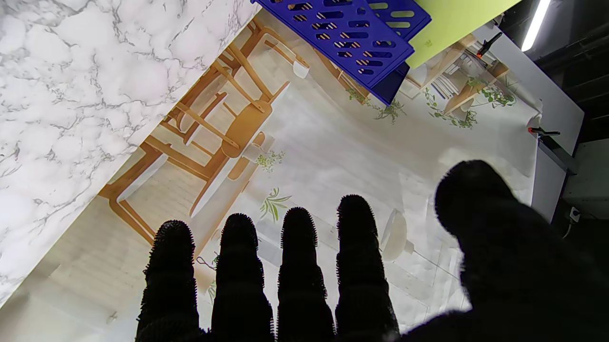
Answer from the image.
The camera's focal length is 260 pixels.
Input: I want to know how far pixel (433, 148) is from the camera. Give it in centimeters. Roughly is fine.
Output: 84 centimeters
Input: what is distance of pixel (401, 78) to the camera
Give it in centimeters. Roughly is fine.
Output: 50 centimeters
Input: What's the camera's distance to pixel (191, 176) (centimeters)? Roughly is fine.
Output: 55 centimeters
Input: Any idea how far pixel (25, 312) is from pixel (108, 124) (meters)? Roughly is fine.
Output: 0.31 meters
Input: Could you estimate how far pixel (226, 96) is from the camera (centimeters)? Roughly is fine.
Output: 61 centimeters
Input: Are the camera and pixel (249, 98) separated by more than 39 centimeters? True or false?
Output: True
